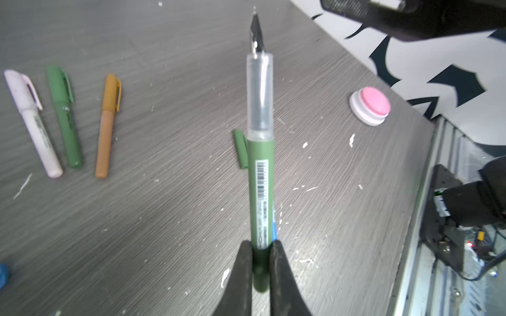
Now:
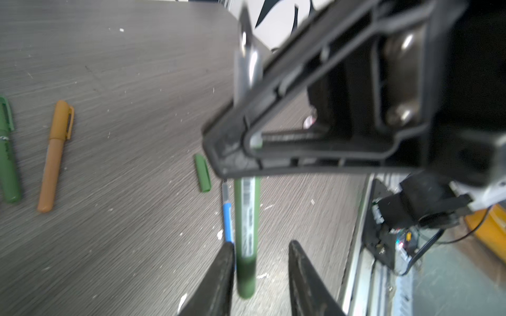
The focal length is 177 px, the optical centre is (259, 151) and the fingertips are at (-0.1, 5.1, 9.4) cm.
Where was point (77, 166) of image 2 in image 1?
[126, 137]
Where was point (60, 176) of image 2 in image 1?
[112, 146]
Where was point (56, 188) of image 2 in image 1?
[109, 157]
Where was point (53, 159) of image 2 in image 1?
[106, 130]
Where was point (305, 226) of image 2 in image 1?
[352, 212]
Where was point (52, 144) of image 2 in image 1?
[104, 116]
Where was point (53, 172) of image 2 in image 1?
[106, 142]
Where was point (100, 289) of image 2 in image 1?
[150, 254]
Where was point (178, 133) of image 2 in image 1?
[216, 108]
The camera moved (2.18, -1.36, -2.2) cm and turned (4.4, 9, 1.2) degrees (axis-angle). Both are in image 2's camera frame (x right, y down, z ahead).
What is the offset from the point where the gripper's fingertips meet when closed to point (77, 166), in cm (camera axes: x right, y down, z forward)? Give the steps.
Match in image 1: (126, 137)
Lens distortion: small, but non-square pixels can throw off triangulation
Depth: about 21.4 cm
Right of the camera = (x - centre x) * depth / focal length = (77 - 259) * 21.4 / 177 = -22.0 cm
Down from the camera = (y - centre y) * depth / focal length = (166 - 151) * 21.4 / 177 = 1.8 cm
From the fingertips = (right, down, depth) - fingertips = (-22.0, 1.8, 21.4) - (-0.1, 5.1, 9.4) = (-21.9, -3.3, 12.0) cm
Is that point where the fingertips would close? no
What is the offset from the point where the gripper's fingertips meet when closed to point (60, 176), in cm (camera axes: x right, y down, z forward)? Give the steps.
Match in image 1: (112, 146)
Lens distortion: small, but non-square pixels can throw off triangulation
Depth: about 20.2 cm
Right of the camera = (x - centre x) * depth / focal length = (60 - 259) * 20.2 / 177 = -22.7 cm
Down from the camera = (y - centre y) * depth / focal length = (176 - 151) * 20.2 / 177 = 2.9 cm
From the fingertips = (right, down, depth) - fingertips = (-22.7, 2.9, 20.2) - (-0.1, 5.1, 9.4) = (-22.6, -2.2, 10.8) cm
Is that point where the fingertips would close? no
